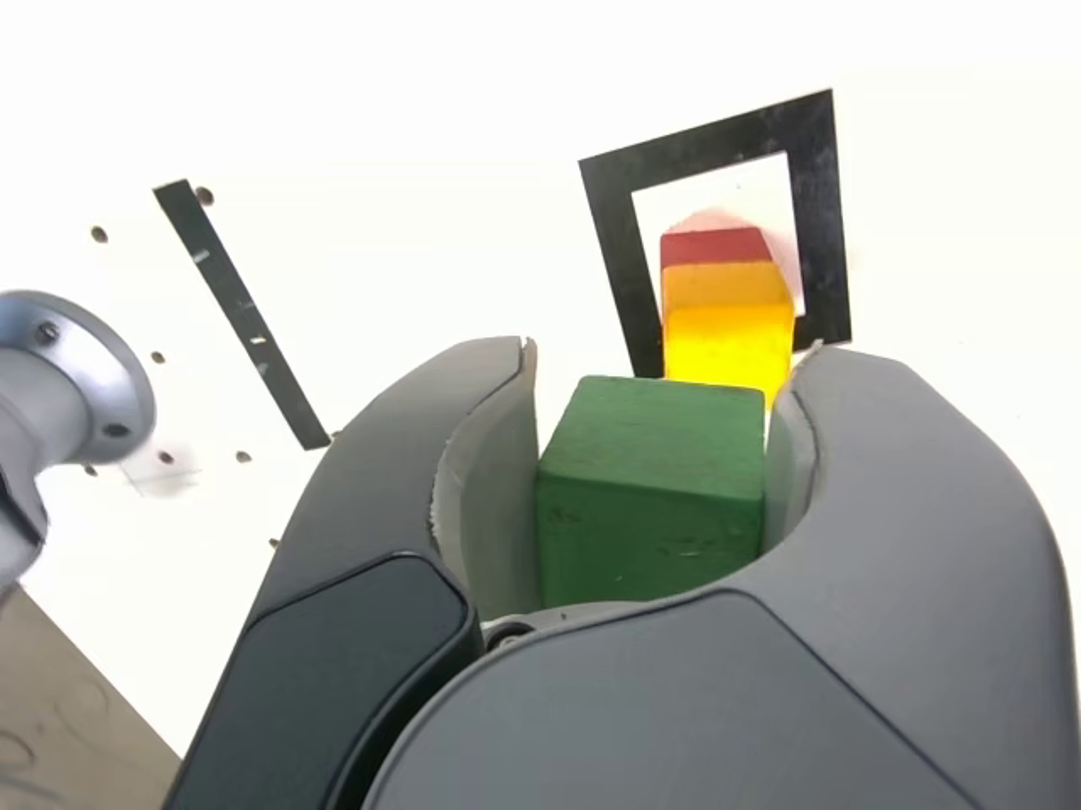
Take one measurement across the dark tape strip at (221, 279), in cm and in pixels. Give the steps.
Actual span ≈ 14.9 cm
Opposite edges: (169, 184), (315, 448)
Span in pixels = sqrt((315 - 169)^2 + (448 - 184)^2) = 302 px
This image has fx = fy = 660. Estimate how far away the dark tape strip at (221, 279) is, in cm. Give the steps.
Distance from the camera = focal length * actual span / span in pixels = 660 * 14.9 / 302 = 32.6 cm
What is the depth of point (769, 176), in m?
0.260
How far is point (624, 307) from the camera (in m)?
0.298
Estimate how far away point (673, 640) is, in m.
0.059
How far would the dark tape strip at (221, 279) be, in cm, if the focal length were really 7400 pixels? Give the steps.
Distance from the camera = focal length * actual span / span in pixels = 7400 * 14.9 / 302 = 365.1 cm
